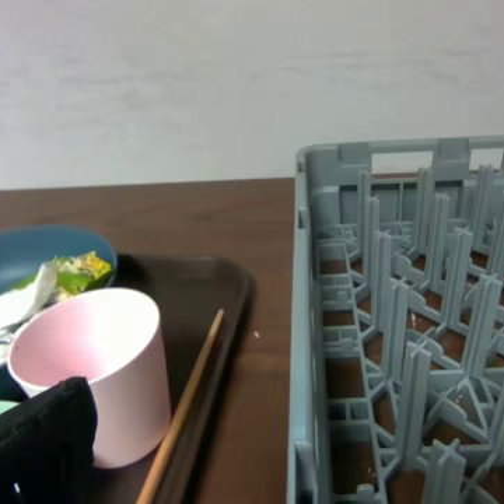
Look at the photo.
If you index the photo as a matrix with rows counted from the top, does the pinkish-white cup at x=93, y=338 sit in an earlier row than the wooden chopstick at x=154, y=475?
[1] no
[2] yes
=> 2
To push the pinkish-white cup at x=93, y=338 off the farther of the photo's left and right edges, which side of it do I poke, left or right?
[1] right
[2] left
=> 2
